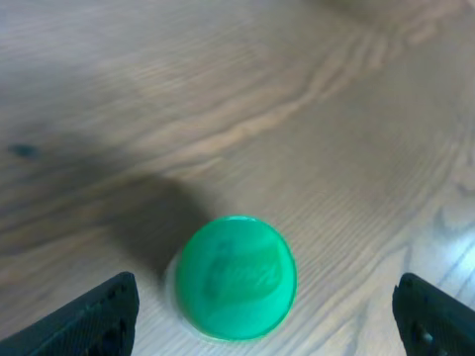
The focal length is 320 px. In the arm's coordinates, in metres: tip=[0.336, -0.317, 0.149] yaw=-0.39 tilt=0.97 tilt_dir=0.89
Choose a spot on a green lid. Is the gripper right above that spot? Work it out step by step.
Green lid: pixel (236, 272)
Spot straight below the gripper: (203, 307)
Gap right in the image: about 0.015 m
Gap up in the image: about 0.017 m
Image right, in the arm's axes = (cos(yaw), sin(yaw)) = (cos(-0.39), sin(-0.39)) = (0.925, -0.380)
Image up, in the arm's axes = (-sin(yaw), cos(yaw)) = (0.380, 0.925)
Move = gap right * image right + gap up * image up = 0.015 * (0.925, -0.380) + 0.017 * (0.380, 0.925) = (0.020, 0.010) m
New position = tip + move = (0.336, -0.317) + (0.020, 0.010) = (0.356, -0.307) m
Distance to move = sqrt(0.020^2 + 0.010^2) = 0.022 m
Lined up (within 0.02 m)? 0.022 >= 0.02, so no
